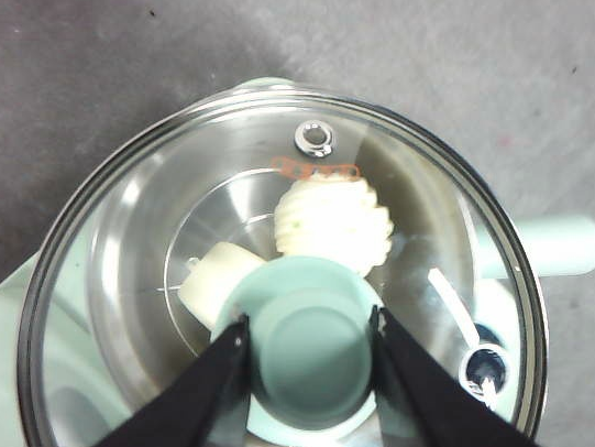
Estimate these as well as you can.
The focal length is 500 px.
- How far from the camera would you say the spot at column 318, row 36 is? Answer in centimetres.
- 36.0 cm
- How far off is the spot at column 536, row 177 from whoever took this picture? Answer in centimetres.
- 37.6 cm
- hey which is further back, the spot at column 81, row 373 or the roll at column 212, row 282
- the roll at column 212, row 282
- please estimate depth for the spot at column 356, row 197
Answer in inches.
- 7.2 in
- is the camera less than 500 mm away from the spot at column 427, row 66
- yes
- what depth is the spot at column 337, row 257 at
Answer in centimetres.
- 18.4 cm
